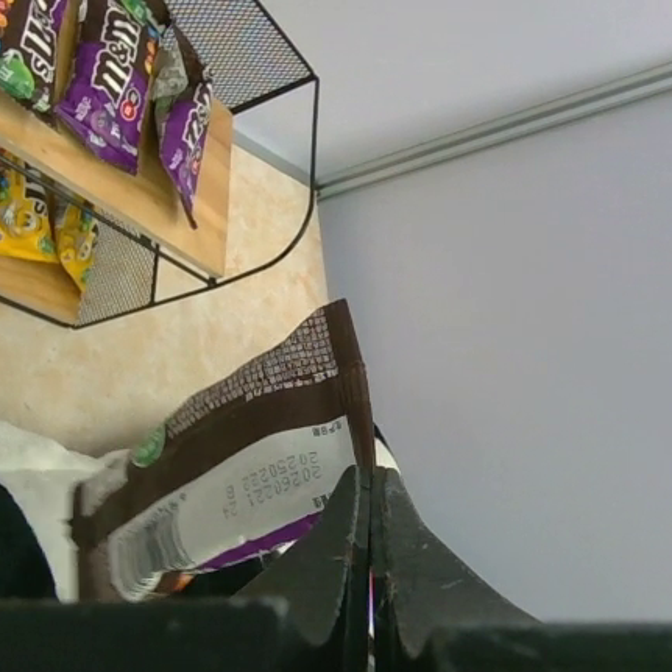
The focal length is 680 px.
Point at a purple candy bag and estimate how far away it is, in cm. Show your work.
Location: (105, 102)
Edge pixels: (72, 77), (147, 90)
Span in the image = √((147 - 72)² + (90 - 77)²) = 76 px
Physical span ≈ 4.8 cm
Distance = focal length × physical span / span in the image = 680 × 4.8 / 76 = 42.9 cm
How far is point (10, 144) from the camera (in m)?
0.358
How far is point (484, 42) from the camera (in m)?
0.787
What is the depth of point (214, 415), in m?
0.182
